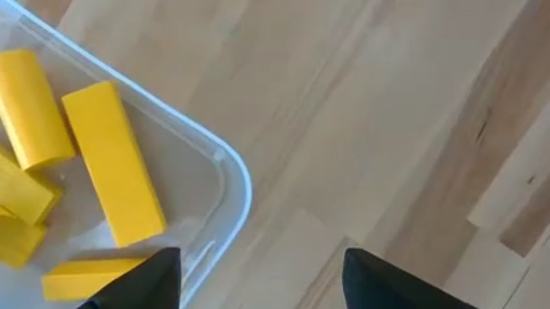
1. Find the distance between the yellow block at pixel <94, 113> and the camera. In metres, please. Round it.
Approximately 0.23 metres
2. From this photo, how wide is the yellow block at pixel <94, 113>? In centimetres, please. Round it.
Approximately 3 centimetres
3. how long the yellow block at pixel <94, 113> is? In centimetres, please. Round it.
Approximately 9 centimetres
